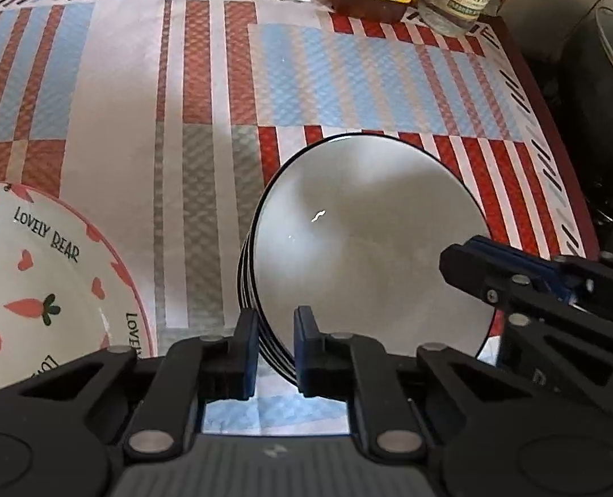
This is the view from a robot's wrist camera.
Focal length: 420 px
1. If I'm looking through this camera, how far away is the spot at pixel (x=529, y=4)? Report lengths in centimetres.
42.9 centimetres
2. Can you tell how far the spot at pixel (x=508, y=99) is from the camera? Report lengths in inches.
15.3 inches
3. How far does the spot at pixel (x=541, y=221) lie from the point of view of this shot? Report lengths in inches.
13.4 inches
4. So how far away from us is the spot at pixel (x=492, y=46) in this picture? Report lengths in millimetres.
416 millimetres
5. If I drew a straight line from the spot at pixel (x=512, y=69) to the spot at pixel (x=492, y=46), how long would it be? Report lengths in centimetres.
3.6 centimetres
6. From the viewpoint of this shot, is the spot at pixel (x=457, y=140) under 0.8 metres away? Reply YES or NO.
YES
